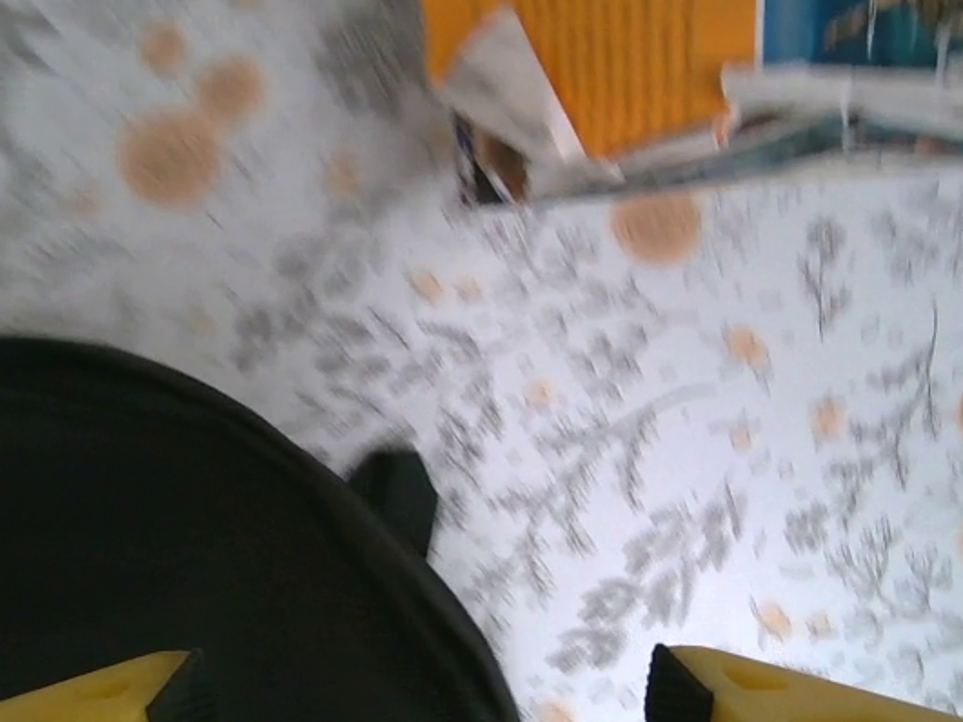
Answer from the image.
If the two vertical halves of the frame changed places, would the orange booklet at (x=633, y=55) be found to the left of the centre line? yes
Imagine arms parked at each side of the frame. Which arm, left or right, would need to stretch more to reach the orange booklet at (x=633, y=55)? left
